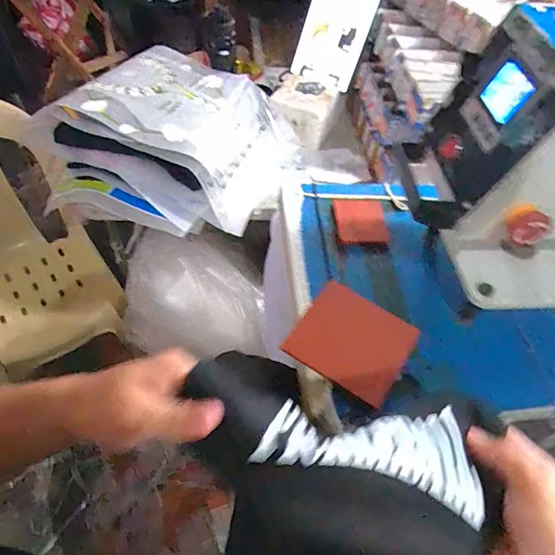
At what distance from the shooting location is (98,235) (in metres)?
1.139

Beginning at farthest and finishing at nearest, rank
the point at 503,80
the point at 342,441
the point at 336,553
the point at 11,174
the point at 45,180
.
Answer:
the point at 11,174 → the point at 45,180 → the point at 336,553 → the point at 503,80 → the point at 342,441

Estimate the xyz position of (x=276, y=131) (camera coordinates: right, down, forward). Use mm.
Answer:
(-3, -349, 1008)

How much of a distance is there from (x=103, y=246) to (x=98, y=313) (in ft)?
0.639

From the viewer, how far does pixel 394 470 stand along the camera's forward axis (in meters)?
0.264

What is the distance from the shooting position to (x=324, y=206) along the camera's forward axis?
68.7cm

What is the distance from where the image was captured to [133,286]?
117.9 centimetres

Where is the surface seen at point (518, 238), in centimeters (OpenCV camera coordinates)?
(23.0, -3.7, 40.3)

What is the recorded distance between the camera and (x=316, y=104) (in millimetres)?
1059

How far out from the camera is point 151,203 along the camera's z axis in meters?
0.868

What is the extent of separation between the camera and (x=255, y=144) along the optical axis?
0.940 meters

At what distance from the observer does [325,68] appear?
109.2 centimetres

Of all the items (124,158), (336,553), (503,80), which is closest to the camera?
(503,80)

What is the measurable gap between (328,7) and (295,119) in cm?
26.2

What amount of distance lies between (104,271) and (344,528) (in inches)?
38.22

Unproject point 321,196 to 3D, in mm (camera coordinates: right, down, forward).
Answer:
(73, -134, 692)

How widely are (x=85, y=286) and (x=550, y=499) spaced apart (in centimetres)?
117.7

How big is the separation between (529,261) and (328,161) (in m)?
0.603

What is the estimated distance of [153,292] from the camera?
1162 millimetres

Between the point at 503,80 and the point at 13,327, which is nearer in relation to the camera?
the point at 503,80

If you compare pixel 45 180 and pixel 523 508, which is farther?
pixel 45 180

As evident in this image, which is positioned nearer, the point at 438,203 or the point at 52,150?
the point at 438,203

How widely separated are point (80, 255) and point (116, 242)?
13.5cm
